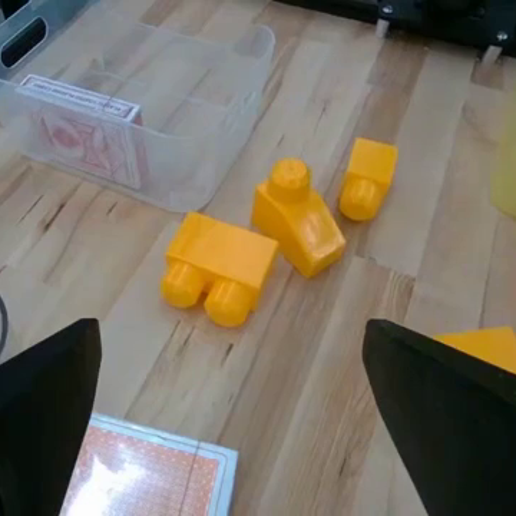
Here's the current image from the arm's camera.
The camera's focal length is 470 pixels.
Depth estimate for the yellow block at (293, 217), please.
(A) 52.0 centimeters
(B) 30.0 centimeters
(B)
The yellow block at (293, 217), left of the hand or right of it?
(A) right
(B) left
(A)
